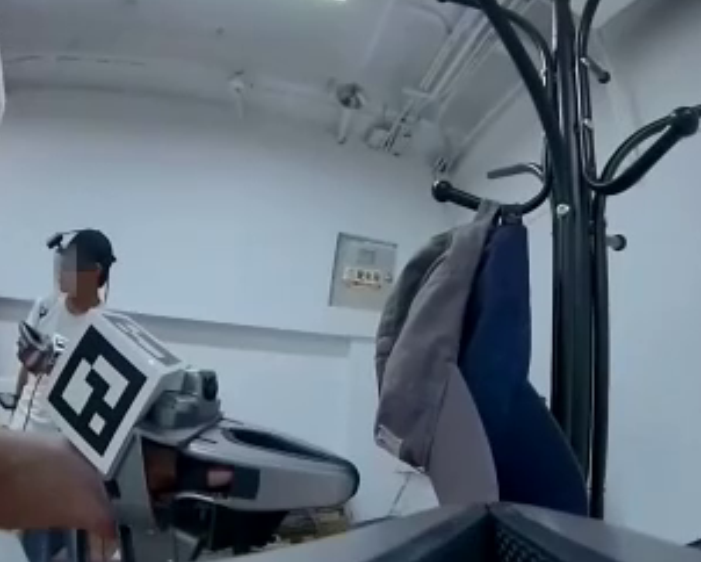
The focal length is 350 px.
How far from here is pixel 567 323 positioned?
0.795 ft

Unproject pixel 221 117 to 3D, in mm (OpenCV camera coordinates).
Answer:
(-1016, -1211, 2732)

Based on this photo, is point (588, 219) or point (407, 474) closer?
point (588, 219)

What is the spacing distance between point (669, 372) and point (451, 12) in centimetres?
221.0

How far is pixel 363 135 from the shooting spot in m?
2.838

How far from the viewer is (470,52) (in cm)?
188.5

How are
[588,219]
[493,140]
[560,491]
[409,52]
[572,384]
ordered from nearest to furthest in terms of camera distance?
[560,491], [572,384], [588,219], [409,52], [493,140]

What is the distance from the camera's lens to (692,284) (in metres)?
0.777

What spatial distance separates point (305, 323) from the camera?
255.8 cm

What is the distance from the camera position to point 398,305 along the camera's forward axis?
13.42 inches

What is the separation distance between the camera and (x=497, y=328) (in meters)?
0.231

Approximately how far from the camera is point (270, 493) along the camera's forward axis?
0.629ft

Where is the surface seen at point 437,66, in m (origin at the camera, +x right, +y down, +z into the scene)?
(0.447, -1.371, 2.072)

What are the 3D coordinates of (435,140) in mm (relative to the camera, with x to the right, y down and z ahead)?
(616, -1146, 2754)

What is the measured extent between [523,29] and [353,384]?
8.131 feet

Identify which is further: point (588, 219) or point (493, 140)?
point (493, 140)

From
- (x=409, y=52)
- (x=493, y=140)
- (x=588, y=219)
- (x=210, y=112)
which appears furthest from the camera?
(x=210, y=112)

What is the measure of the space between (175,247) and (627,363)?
2713mm

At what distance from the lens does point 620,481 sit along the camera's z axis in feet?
2.911

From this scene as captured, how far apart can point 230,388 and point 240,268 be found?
0.806 metres

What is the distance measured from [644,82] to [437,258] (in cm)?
166.9

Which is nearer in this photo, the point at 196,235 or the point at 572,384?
the point at 572,384

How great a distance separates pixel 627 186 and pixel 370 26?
2351 mm
